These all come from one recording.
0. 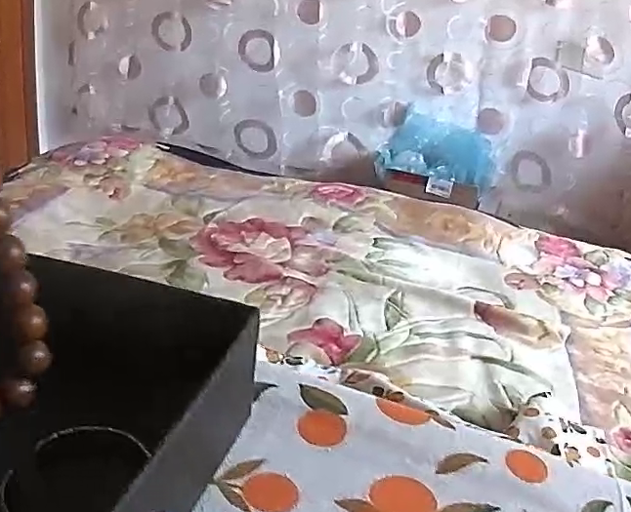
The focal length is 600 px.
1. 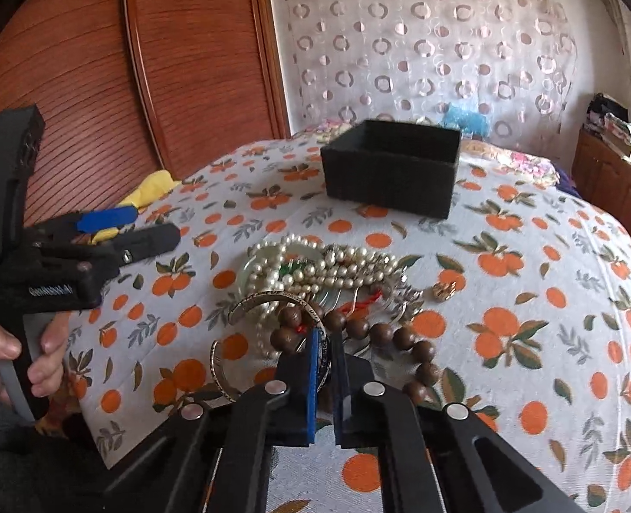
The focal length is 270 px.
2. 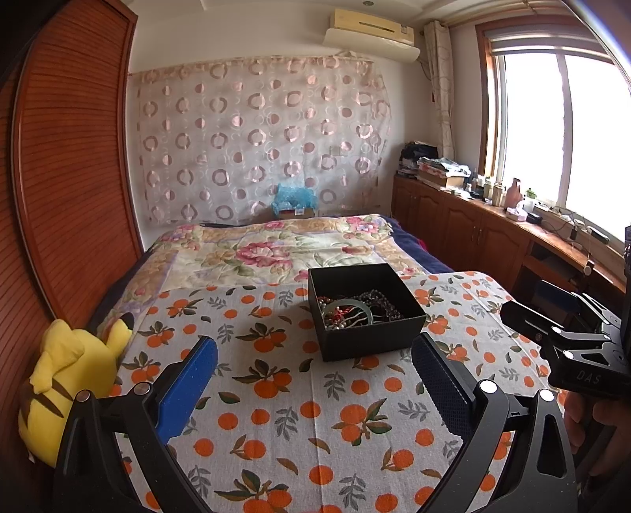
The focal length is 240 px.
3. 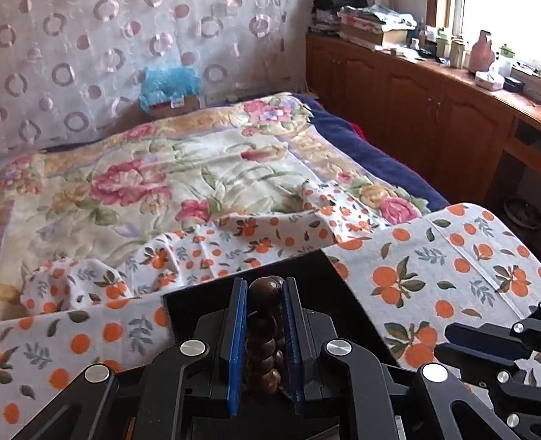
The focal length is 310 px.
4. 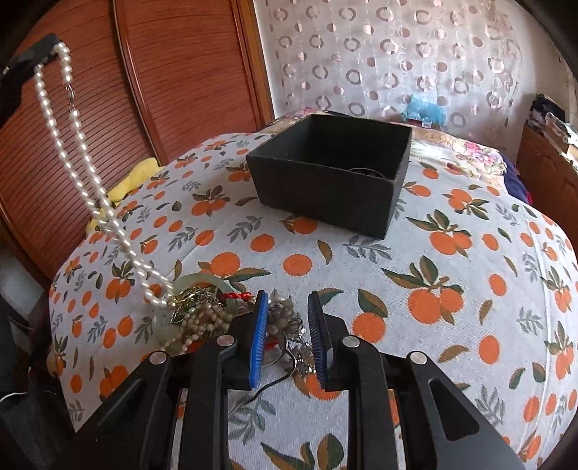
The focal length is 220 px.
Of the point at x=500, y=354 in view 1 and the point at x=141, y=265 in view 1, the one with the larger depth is the point at x=141, y=265 in view 1.
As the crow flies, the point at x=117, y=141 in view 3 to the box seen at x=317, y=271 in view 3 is 1.2 meters.
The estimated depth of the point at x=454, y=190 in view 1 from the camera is 0.3 meters.
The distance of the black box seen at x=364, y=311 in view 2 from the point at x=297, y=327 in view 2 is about 0.1 meters.
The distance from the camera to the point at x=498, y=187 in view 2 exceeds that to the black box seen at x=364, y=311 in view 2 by 1.0 meters.
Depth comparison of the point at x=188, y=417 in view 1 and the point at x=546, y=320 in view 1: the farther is the point at x=546, y=320 in view 1.
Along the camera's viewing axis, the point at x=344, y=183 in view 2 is 2.1 meters out.
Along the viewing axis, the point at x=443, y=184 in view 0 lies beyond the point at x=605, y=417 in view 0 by 1.1 meters.
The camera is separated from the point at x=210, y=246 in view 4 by 0.2 meters.
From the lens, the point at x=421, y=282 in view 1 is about 0.2 meters away.
